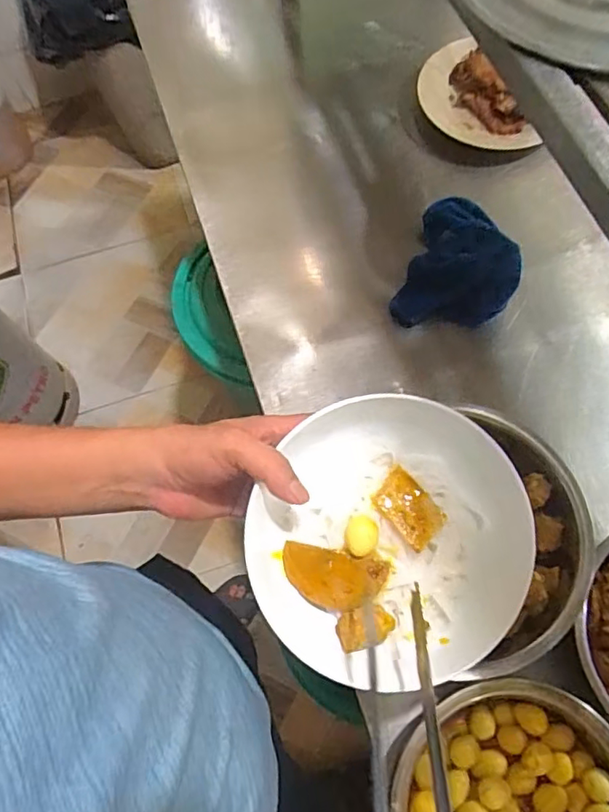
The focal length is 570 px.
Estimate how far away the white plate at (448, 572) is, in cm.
40.3
